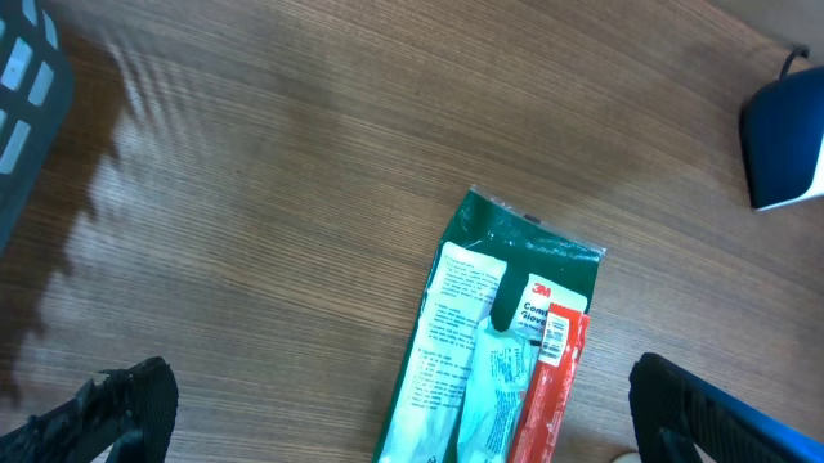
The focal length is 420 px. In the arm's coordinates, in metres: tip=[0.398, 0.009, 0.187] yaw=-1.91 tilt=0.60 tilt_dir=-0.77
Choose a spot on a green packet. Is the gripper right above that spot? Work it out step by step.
Green packet: pixel (510, 265)
Spot straight below the gripper: (332, 303)
Error right in the image ≈ 0.131 m
Error up in the image ≈ 0.028 m
Image right, in the arm's axes = (cos(yaw), sin(yaw)) = (cos(-1.91), sin(-1.91)) = (-0.333, -0.943)
Image up, in the arm's axes = (-sin(yaw), cos(yaw)) = (0.943, -0.333)
Move = error right × image right + error up × image up = 0.131 × (-0.333, -0.943) + 0.028 × (0.943, -0.333) = (-0.017, -0.133) m
Goal = tip + move = (0.398, 0.009) + (-0.017, -0.133) = (0.381, -0.124) m
Distance to move = √((-0.017)² + (-0.133)²) = 0.134 m
Lined up (within 0.02 m)? 0.134 ≥ 0.02, so no
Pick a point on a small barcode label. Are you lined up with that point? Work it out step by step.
Small barcode label: pixel (556, 332)
Spot straight below the gripper: (332, 303)
Error right in the image ≈ 0.169 m
Error up in the image ≈ -0.022 m
Image right, in the arm's axes = (cos(yaw), sin(yaw)) = (cos(-1.91), sin(-1.91)) = (-0.333, -0.943)
Image up, in the arm's axes = (-sin(yaw), cos(yaw)) = (0.943, -0.333)
Move = error right × image right + error up × image up = 0.169 × (-0.333, -0.943) + (-0.022) × (0.943, -0.333) = (-0.077, -0.152) m
Goal = tip + move = (0.398, 0.009) + (-0.077, -0.152) = (0.321, -0.143) m
Distance to move = √((-0.077)² + (-0.152)²) = 0.170 m
Lined up (within 0.02 m)? 0.170 ≥ 0.02, so no
